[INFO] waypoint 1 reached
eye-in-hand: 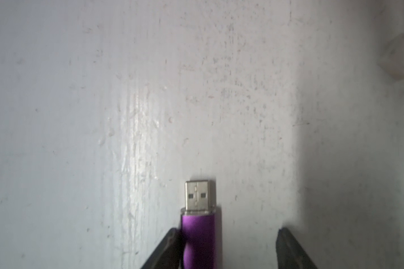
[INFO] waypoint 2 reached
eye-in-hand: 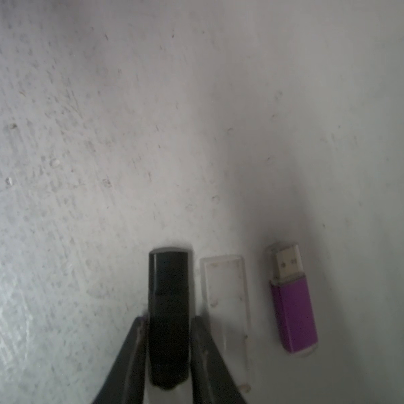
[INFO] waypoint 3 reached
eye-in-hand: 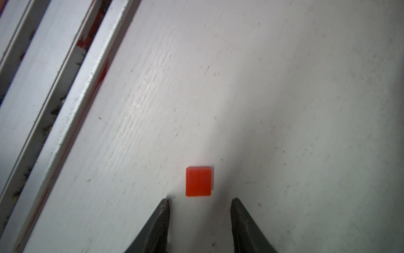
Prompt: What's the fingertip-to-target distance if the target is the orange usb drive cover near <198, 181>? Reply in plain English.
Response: Measured from the fingertips, the orange usb drive cover near <198, 181> is 1.5cm away.

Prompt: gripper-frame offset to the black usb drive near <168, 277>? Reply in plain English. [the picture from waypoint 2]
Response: In the end effector's own frame, reaching the black usb drive near <168, 277> takes a move of 0.1cm left, 1.9cm up and 0.9cm forward.

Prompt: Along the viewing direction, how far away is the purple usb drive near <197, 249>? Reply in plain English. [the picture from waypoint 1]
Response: The estimated depth of the purple usb drive near <197, 249> from the camera is 9.2cm.

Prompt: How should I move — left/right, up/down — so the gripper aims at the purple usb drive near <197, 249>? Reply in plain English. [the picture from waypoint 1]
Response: To line the gripper up with the purple usb drive near <197, 249>, it should move 1.6cm left and 0.1cm down.

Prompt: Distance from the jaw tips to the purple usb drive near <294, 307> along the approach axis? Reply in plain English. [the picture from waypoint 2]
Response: In the gripper's forward direction, the gap from the tips to the purple usb drive near <294, 307> measures 1.3cm.

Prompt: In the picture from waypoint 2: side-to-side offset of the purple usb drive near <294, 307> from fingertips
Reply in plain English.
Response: The left/right displacement of the purple usb drive near <294, 307> relative to the tool tip is 5.9cm right.

